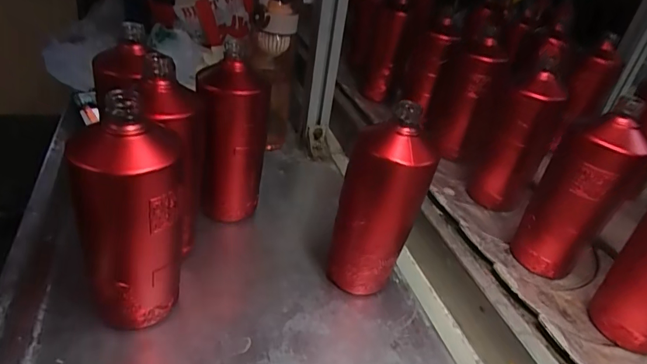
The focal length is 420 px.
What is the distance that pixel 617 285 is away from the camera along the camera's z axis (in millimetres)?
432

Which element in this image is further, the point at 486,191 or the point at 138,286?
the point at 486,191

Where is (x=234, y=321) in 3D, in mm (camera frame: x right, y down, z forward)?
(-88, 138, 419)

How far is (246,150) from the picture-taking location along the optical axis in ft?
1.57

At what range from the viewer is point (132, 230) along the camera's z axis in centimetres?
32.2

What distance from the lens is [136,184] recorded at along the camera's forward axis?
29.7 cm

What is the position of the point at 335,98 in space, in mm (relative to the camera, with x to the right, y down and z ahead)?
(22, -151, 765)

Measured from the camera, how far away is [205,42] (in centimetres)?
79.1

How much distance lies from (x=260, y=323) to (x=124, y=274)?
14.3 cm

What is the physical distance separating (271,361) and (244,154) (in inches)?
8.68

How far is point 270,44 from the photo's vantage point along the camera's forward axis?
71.2cm

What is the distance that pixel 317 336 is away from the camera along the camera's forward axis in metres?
0.42

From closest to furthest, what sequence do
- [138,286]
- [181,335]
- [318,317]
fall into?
[138,286] < [181,335] < [318,317]

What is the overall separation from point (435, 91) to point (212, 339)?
59.0 cm

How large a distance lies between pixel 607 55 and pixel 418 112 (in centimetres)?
34.4

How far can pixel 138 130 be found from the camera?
0.30 meters

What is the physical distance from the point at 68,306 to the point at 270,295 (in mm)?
193

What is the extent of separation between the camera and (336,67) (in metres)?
0.75

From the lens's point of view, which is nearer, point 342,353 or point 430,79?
point 342,353

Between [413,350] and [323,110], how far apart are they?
45.3cm

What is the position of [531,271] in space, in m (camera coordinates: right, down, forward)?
(0.250, 0.108, 0.509)

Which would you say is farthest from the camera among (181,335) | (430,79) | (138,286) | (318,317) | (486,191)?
(430,79)
